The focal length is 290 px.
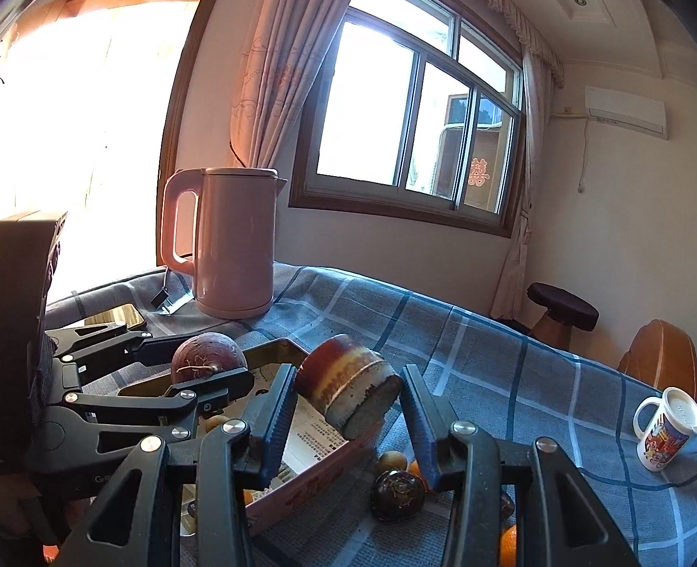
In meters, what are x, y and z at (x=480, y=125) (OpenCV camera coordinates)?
(0.962, -1.166, 1.724)

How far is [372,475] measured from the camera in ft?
0.69

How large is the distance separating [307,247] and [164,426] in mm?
1218

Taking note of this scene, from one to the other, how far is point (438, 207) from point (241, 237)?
154.4 centimetres

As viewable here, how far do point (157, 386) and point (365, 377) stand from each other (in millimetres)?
224

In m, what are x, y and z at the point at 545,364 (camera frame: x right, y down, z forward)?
(0.295, 0.117, 0.346)

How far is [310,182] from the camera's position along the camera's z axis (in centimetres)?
123.7

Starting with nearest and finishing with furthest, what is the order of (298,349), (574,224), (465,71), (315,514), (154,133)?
1. (315,514)
2. (298,349)
3. (154,133)
4. (465,71)
5. (574,224)

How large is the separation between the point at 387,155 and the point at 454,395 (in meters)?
1.39

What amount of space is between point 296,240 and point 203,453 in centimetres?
122.2

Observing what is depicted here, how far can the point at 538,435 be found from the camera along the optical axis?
0.26 metres

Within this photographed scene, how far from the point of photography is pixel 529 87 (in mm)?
1516

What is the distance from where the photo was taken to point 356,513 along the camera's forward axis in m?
0.17

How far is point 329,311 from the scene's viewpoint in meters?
0.46

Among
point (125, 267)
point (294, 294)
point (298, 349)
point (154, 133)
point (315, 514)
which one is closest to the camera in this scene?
point (315, 514)

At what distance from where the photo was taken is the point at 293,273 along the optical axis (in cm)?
54.8

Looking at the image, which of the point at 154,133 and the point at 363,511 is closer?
the point at 363,511

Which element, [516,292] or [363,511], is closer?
[363,511]

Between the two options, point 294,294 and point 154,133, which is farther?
point 154,133

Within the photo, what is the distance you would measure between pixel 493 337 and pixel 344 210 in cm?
103.8

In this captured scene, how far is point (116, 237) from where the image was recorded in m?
0.84

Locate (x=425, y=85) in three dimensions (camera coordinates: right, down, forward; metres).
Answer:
(0.447, -1.163, 1.357)

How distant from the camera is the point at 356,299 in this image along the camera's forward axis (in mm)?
472
